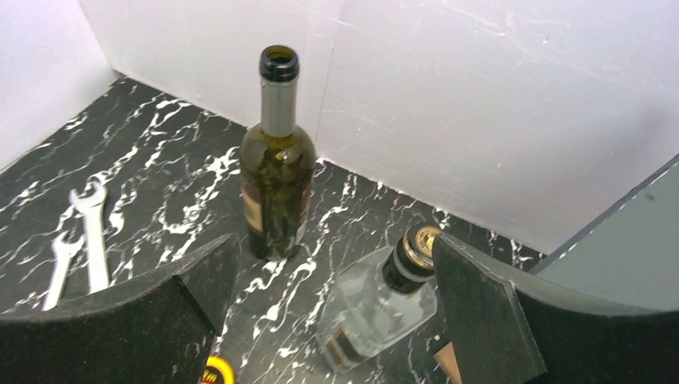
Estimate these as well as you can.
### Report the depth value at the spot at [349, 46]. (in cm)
It's roughly 41.0 cm from the lens.

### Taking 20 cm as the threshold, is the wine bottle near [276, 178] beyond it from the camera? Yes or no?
Yes

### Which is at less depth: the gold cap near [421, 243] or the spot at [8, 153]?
The gold cap near [421, 243] is nearer the lens.

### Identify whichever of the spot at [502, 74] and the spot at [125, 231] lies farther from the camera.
The farther one is the spot at [125, 231].

